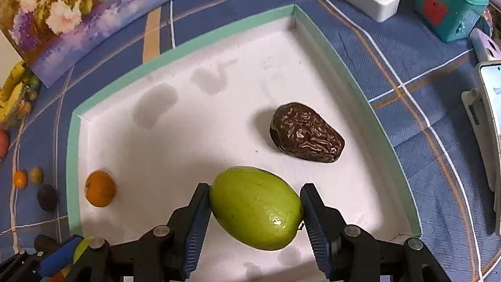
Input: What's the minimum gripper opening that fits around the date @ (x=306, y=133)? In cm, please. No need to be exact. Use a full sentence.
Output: Measured across, the date @ (x=306, y=133) comes to 3 cm.
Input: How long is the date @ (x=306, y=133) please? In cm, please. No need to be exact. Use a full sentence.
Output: The longest side of the date @ (x=306, y=133) is approximately 6 cm.
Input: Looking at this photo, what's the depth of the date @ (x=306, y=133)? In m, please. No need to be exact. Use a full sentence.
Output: The date @ (x=306, y=133) appears at a camera distance of 0.15 m.
